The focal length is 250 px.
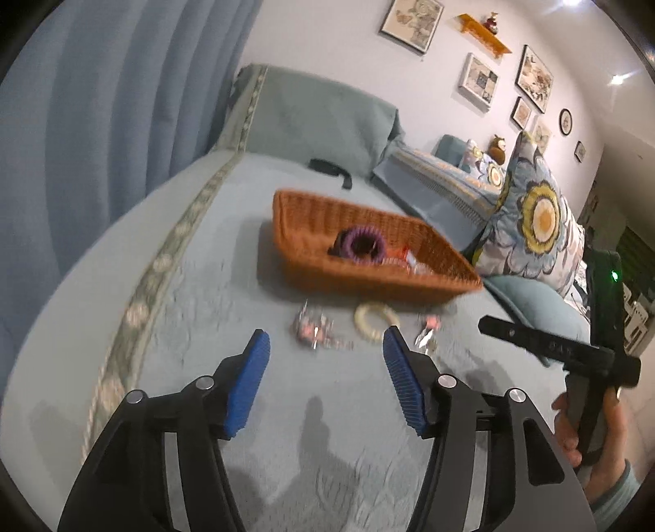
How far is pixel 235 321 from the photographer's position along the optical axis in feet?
0.730

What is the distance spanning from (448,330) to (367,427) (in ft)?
0.645

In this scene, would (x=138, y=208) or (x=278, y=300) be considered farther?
(x=138, y=208)

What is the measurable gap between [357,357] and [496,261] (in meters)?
0.470

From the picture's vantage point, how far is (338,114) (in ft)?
3.360

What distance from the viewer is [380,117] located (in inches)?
42.50

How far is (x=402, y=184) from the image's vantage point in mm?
951

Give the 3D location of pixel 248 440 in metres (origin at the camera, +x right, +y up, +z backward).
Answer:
(-0.053, -0.115, -0.136)

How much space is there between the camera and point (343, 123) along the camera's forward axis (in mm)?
1046

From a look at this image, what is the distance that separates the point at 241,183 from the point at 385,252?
16.59 inches

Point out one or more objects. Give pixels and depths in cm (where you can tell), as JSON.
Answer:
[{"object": "cream ring", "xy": [377, 321]}, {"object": "orange wicker basket", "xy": [418, 282], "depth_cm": 26.3}, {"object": "teal headboard cushion", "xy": [319, 119], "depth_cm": 101.4}, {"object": "purple ring", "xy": [362, 244]}, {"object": "black strap", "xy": [332, 168], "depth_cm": 103.4}, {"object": "flowered pillow", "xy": [532, 217], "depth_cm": 43.5}]

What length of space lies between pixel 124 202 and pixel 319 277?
0.526 metres

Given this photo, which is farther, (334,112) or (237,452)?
(334,112)

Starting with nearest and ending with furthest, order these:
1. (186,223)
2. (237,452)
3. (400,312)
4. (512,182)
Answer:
(237,452) → (400,312) → (186,223) → (512,182)

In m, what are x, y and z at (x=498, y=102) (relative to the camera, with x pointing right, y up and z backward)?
(1.224, 1.202, -1.182)

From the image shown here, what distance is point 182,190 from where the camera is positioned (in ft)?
1.488

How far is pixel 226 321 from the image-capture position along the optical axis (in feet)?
0.715

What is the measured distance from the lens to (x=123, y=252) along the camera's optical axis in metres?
0.249
